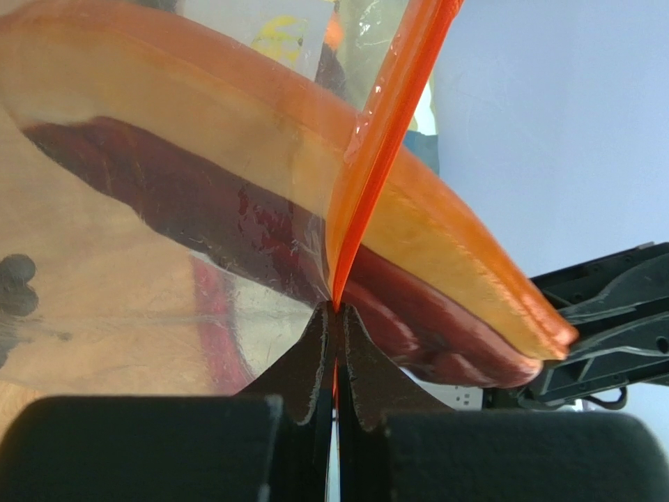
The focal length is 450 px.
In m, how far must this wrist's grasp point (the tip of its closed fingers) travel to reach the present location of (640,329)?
0.178

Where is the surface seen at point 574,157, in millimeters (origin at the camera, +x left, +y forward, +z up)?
(-453, 846, 177)

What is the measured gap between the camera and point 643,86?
0.784 metres

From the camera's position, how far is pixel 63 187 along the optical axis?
1.123 feet

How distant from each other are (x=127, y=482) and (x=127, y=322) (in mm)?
434

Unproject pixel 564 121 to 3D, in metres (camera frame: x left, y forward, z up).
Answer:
(-0.430, 0.841, 0.242)

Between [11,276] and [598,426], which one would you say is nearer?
[598,426]

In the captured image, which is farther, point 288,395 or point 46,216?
point 46,216

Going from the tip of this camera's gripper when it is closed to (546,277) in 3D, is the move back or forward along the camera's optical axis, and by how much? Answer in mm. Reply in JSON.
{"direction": "forward", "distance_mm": 121}

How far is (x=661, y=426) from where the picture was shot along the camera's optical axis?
2.845ft

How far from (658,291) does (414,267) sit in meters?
0.165

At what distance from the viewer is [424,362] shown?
0.195 meters

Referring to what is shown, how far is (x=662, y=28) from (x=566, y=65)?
6.00 inches

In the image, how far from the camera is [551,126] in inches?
33.46

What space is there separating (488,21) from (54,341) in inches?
34.69

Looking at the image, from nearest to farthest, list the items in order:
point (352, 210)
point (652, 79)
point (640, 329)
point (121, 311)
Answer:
1. point (352, 210)
2. point (640, 329)
3. point (121, 311)
4. point (652, 79)

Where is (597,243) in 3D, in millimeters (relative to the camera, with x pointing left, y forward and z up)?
(-504, 857, 14)

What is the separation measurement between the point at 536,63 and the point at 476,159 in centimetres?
20.3

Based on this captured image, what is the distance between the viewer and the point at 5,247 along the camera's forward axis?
0.314 m

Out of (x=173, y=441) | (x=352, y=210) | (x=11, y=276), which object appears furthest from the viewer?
(x=11, y=276)

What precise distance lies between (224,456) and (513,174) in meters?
0.948

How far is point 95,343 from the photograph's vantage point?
0.390 meters

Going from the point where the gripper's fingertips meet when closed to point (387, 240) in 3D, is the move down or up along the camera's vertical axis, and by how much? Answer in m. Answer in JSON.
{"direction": "up", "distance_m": 0.024}

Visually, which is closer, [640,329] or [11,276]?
[640,329]

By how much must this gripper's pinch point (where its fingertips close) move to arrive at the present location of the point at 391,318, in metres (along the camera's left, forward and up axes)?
(-0.023, 0.034, -0.007)

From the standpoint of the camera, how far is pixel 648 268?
0.799ft

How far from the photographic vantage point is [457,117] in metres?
0.905
